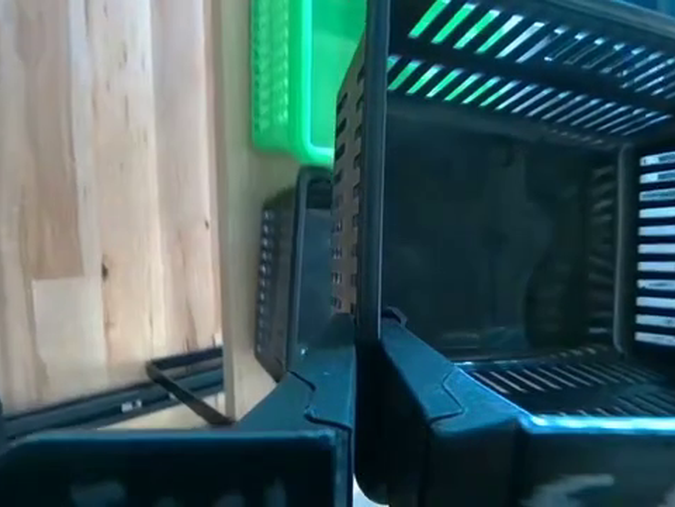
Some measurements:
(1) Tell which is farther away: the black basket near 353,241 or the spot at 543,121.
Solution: The spot at 543,121
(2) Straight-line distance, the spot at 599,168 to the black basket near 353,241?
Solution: 16.9 centimeters
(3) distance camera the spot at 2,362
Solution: 29.5 centimeters
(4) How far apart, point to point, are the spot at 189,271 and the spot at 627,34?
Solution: 33.3 centimeters
